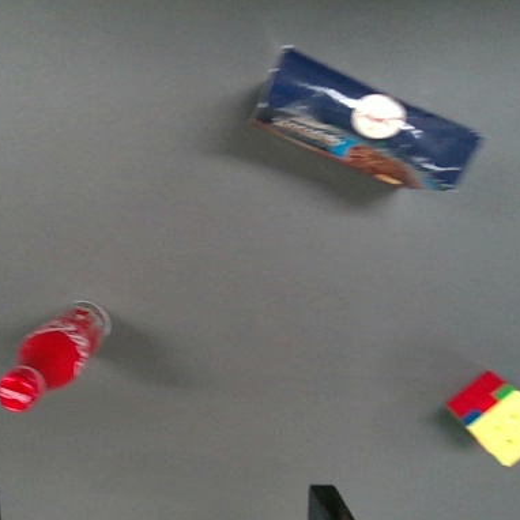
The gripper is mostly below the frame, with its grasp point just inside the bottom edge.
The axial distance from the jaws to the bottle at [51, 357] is 0.258 metres.
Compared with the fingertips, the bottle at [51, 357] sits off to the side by 0.095 metres left.
